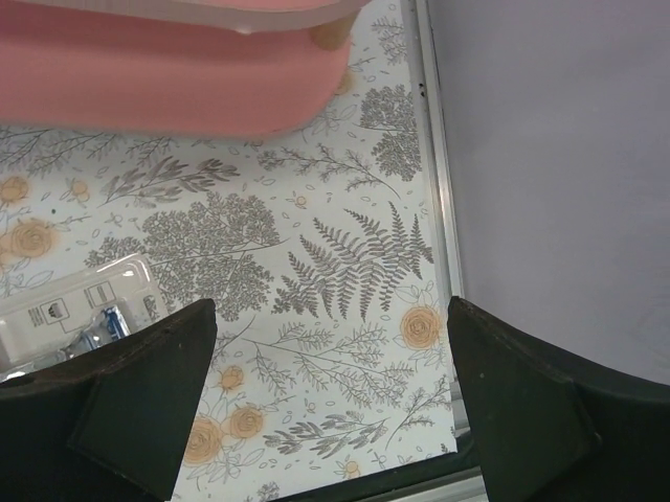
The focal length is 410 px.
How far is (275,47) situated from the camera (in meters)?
0.328

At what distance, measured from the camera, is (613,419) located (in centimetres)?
6.0

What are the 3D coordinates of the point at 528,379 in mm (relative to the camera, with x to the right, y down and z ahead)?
(41, 26, 87)

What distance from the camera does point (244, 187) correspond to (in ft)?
1.139

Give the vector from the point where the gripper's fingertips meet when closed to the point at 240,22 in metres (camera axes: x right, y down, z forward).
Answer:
(-0.037, -0.114, 0.017)

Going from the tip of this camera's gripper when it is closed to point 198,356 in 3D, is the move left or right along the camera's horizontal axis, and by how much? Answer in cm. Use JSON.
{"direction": "left", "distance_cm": 4.1}

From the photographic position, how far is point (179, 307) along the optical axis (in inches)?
13.10

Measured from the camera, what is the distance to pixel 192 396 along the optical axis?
0.405 ft

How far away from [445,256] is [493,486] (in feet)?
0.988

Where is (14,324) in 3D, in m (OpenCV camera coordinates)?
(-0.240, 0.052, 0.304)

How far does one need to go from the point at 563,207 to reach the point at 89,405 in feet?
1.038

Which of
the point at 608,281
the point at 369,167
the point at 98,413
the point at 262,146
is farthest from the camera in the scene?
the point at 369,167

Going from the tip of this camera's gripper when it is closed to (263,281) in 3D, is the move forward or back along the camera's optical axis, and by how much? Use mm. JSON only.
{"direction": "forward", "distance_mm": 200}

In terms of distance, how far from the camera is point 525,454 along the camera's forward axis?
0.290 feet

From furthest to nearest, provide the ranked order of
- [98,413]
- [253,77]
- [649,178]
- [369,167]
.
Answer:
1. [369,167]
2. [253,77]
3. [649,178]
4. [98,413]

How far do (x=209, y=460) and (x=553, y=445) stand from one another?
1.065 feet

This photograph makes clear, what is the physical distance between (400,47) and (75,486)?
407 mm

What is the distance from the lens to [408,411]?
1.240 ft

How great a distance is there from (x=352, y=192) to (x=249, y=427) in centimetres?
22.0

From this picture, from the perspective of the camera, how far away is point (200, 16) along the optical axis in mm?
162

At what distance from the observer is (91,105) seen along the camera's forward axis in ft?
0.967

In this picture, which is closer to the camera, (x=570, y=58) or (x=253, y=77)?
(x=570, y=58)

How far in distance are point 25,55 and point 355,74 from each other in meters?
0.253

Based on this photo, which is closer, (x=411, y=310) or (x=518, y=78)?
(x=518, y=78)

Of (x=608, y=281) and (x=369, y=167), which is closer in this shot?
(x=608, y=281)

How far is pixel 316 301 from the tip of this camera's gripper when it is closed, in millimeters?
212

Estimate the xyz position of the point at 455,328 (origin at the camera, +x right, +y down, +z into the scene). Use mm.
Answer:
(41, 25, 139)
